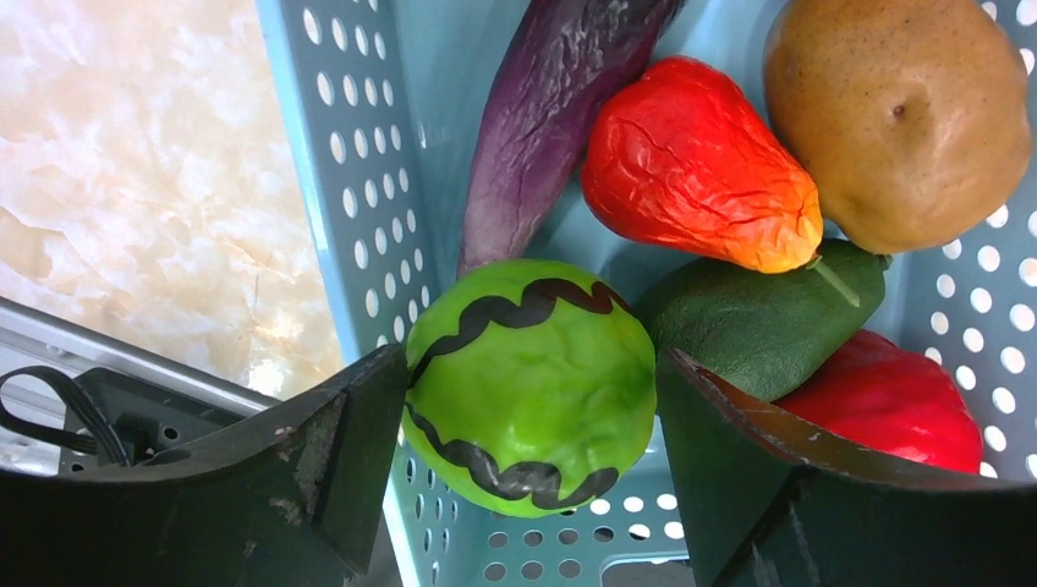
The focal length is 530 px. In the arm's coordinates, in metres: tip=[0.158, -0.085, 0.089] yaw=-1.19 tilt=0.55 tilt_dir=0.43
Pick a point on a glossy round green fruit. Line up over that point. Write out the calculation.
Glossy round green fruit: pixel (531, 354)
Spot straight below the gripper: (527, 362)
Gap right in the picture ≈ 0.001 m
Gap up in the picture ≈ 0.011 m
Picture right, in the arm's axes = (cos(yaw), sin(yaw)) = (cos(-1.19), sin(-1.19)) = (0.372, -0.928)
Picture up, in the arm's axes = (-sin(yaw), cos(yaw)) = (0.928, 0.372)
Move = gap right * picture right + gap up * picture up = 0.001 * (0.372, -0.928) + 0.011 * (0.928, 0.372) = (0.011, 0.003) m
New position = tip + move = (0.158, -0.085) + (0.011, 0.003) = (0.169, -0.082) m
Distance to move = sqrt(0.011^2 + 0.003^2) = 0.011 m
Lined up before moving (within 0.02 m)? 0.011 < 0.02, so yes
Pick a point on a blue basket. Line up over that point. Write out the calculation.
Blue basket: pixel (383, 64)
Spot straight below the gripper: (527, 362)
Gap right in the picture ≈ -0.051 m
Gap up in the picture ≈ 0.083 m
Picture right, in the arm's axes = (cos(yaw), sin(yaw)) = (cos(-1.19), sin(-1.19)) = (0.372, -0.928)
Picture up, in the arm's axes = (-sin(yaw), cos(yaw)) = (0.928, 0.372)
Move = gap right * picture right + gap up * picture up = -0.051 * (0.372, -0.928) + 0.083 * (0.928, 0.372) = (0.058, 0.078) m
New position = tip + move = (0.158, -0.085) + (0.058, 0.078) = (0.216, -0.007) m
Distance to move = sqrt(0.058^2 + 0.078^2) = 0.097 m
Lined up before moving (within 0.02 m)? 0.097 >= 0.02, so no
